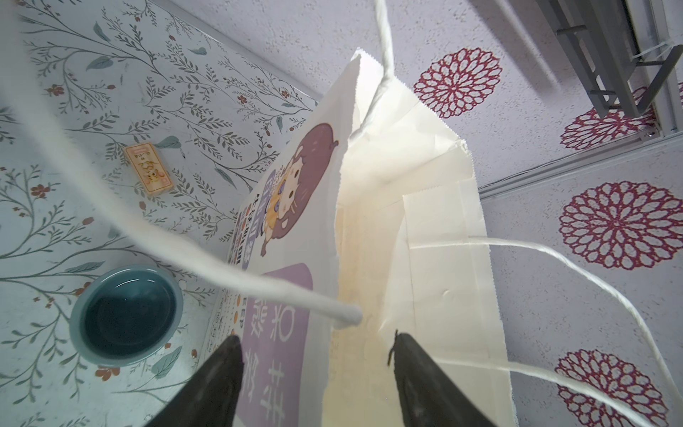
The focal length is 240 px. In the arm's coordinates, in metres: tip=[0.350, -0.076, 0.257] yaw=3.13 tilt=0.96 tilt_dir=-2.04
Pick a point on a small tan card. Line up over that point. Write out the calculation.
Small tan card: at (153, 174)
Going straight down, the gripper lands at: (213, 323)
Error right in the image: about -0.090 m
Error up in the image: about 0.157 m
Image right, in the arm's axes = (cos(yaw), sin(yaw)) = (cos(3.13), sin(3.13)) = (-1.000, 0.012)
Image up, in the arm's axes = (-sin(yaw), cos(yaw)) = (-0.012, -1.000)
Move = error right * image right + error up * image up = -0.090 * (-1.000, 0.012) + 0.157 * (-0.012, -1.000) = (0.088, -0.158) m
Goal = tip + move = (0.350, -0.076) + (0.088, -0.158) = (0.438, -0.234) m
Distance to move = sqrt(0.088^2 + (-0.158)^2) = 0.181 m
Lined up already (within 0.02 m)? 0.181 >= 0.02, so no
